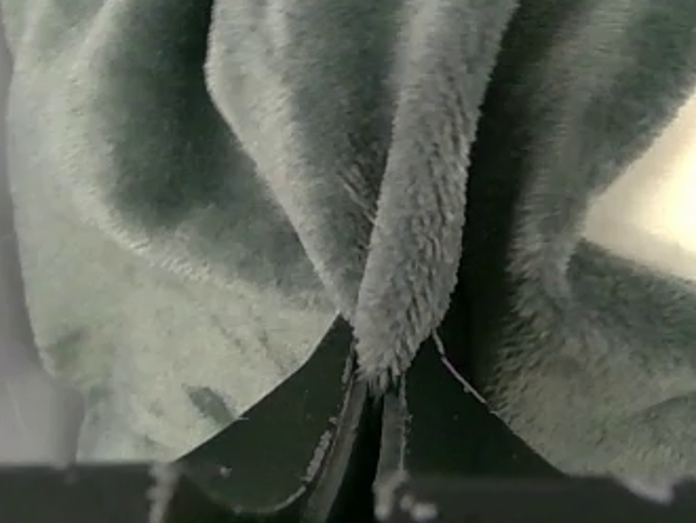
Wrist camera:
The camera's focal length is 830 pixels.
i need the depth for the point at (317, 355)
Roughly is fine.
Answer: 115 mm.
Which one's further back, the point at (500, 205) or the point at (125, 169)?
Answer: The point at (125, 169).
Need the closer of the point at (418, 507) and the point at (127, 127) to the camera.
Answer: The point at (418, 507).
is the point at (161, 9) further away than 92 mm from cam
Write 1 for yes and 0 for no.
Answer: 1
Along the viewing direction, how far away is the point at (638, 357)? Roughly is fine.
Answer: 159 mm.
